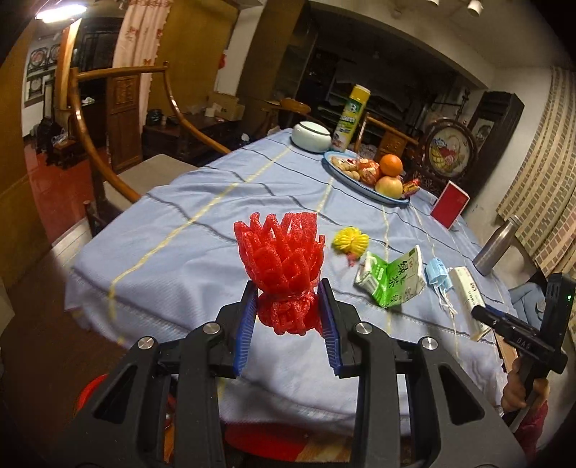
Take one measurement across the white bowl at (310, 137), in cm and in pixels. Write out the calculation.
Actual size ≈ 14.0 cm
Opposite edges: (292, 130), (331, 144)
Size in the image = sqrt((331 - 292)^2 + (144 - 130)^2) = 41 px
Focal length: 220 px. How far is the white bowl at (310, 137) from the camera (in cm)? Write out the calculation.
Distance = focal length * actual size / size in the image = 220 * 14.0 / 41 = 75.1 cm
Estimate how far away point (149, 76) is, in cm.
116.6
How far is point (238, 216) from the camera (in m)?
0.329
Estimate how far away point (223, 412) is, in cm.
13.8
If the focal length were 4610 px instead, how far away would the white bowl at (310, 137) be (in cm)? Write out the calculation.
Distance = focal length * actual size / size in the image = 4610 * 14.0 / 41 = 1574.1 cm
